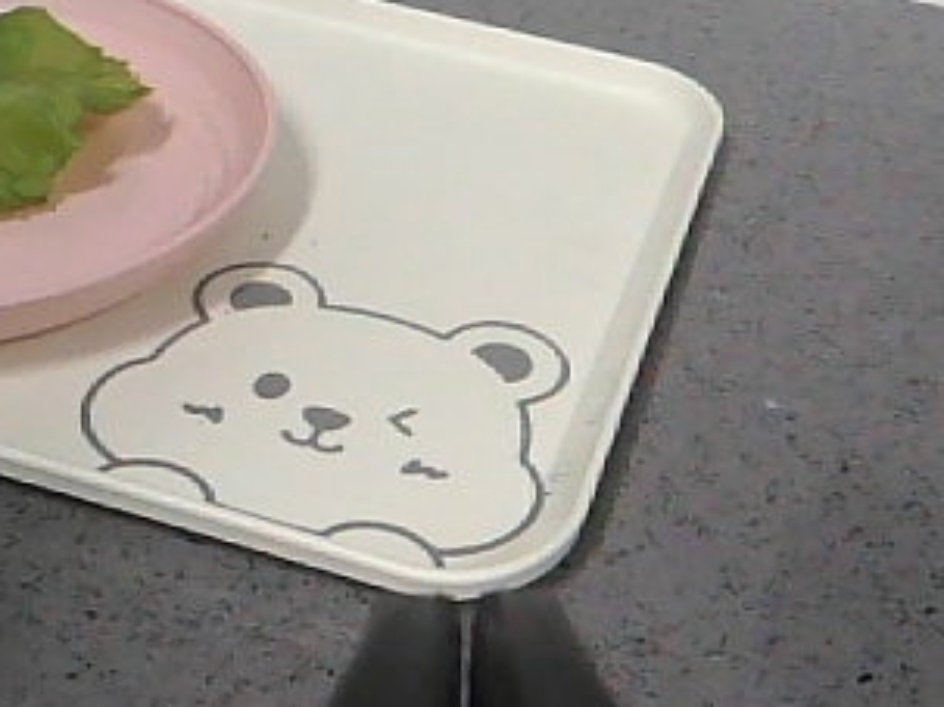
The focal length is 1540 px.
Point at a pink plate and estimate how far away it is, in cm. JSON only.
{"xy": [163, 169], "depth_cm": 46.6}
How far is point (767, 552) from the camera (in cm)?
36.9
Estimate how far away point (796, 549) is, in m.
0.371
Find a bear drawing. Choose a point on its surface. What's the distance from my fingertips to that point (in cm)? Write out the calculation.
Where the fingertips would meet: at (461, 697), depth ~ 12.0 cm
Bear drawing: at (350, 425), depth ~ 38.7 cm
Ahead = object depth - fingertip depth = 38.7 - 12.0 = 26.7 cm
Right of the fingertips ~ -2.8 cm
Down from the fingertips ~ -0.2 cm
Distance = sqrt(ahead**2 + right**2 + down**2) = sqrt(26.7**2 + (-2.8)**2 + (-0.2)**2) = 26.8 cm
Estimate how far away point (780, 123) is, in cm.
55.4
